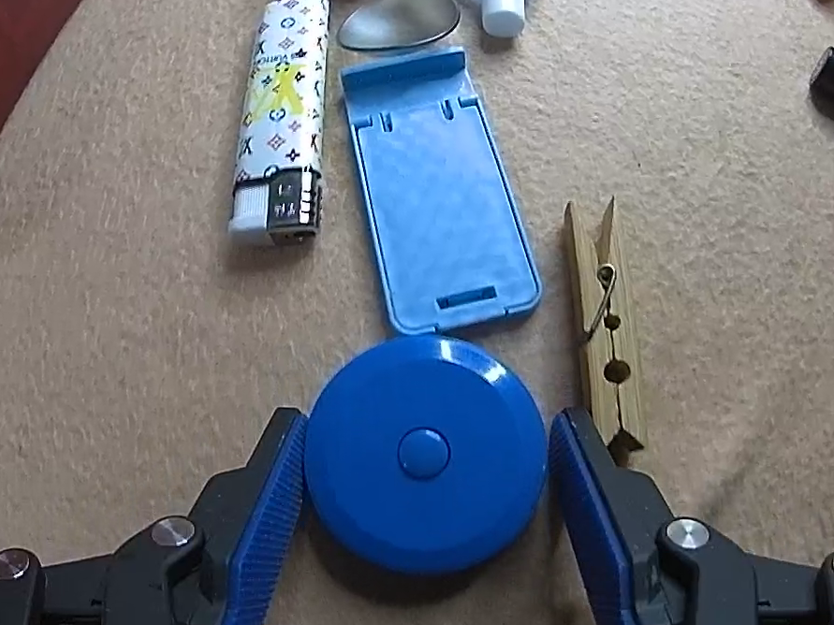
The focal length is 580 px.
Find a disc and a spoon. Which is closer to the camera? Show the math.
Disc: pixel (423, 440), depth ≈ 10.7 cm
Spoon: pixel (413, 9), depth ≈ 16.4 cm
Compare the depths: 10.7 < 16.4
Answer: disc
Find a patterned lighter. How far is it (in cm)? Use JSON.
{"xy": [277, 169], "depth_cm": 13.9}
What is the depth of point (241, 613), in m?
0.07
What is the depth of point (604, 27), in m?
0.17
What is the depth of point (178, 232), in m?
0.14
